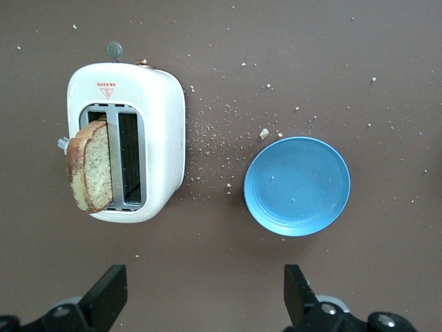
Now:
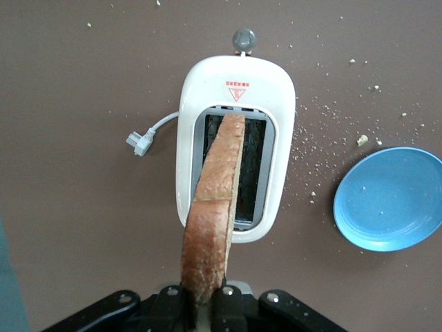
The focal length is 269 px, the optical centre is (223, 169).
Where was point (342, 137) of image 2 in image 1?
[246, 132]
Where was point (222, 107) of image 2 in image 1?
[99, 105]
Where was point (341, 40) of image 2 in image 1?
[231, 47]
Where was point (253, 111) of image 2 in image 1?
[124, 106]
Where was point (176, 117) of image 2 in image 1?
hidden
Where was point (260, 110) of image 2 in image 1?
[129, 105]
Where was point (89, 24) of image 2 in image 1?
[18, 47]
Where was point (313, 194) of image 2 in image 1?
[229, 185]
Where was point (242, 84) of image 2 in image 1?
[110, 84]
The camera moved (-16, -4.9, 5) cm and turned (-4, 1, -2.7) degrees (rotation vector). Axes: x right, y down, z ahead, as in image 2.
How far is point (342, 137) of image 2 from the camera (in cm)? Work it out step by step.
Match in image 1: (246, 132)
Lens distortion: small
With the camera's turn undone = (246, 132) rotated by (4, -1, 2.7) degrees = (244, 114)
Disparity in x = 244 − 342 = -98 px
Pixels from centre = 244 − 223 = 21 px
Depth = (focal length × move right − pixels from centre × move ahead) / disparity = (269 × (-16) − 21 × 5) / (-98) = (-4304 − 105) / (-98) = -4409 / (-98) = 45.0 cm
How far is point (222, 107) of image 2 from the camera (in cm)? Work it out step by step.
Match in image 1: (99, 105)
Lens distortion: small
With the camera's turn undone = (99, 105) rotated by (4, -1, 2.7) degrees = (94, 78)
Disparity in x = 94 − 222 = -128 px
Pixels from centre = 94 − 223 = -129 px
Depth = (focal length × move right − pixels from centre × move ahead) / disparity = (269 × (-16) − (-129) × 5) / (-128) = (-4304 − (-645)) / (-128) = -3659 / (-128) = 28.6 cm
